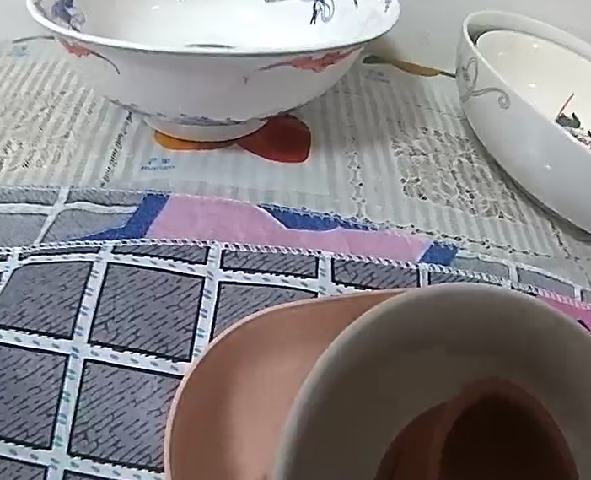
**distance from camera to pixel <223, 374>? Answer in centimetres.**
13.7 cm

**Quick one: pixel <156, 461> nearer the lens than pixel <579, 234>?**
yep

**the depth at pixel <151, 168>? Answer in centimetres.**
25.1 cm

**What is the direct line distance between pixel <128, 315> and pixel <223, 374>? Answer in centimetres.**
5.8 cm

